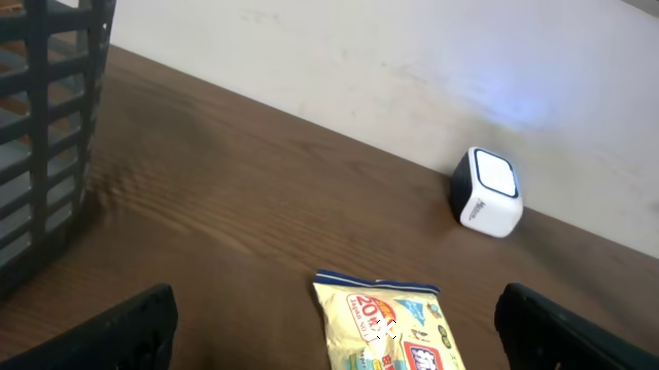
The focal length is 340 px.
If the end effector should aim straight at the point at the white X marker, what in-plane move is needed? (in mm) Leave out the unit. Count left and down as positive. (-43, +139)
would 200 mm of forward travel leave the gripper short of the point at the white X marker No.
